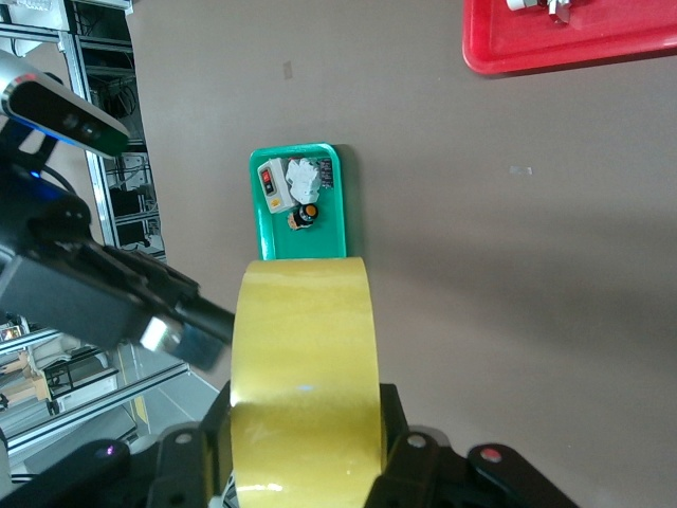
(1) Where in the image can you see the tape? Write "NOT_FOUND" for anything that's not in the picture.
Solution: <303, 369>
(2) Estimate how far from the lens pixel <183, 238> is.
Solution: 125.6 centimeters
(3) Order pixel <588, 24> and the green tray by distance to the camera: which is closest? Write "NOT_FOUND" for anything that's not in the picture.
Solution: pixel <588, 24>
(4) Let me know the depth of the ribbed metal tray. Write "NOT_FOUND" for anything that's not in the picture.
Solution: NOT_FOUND
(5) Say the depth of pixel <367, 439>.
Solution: 13.8 centimeters
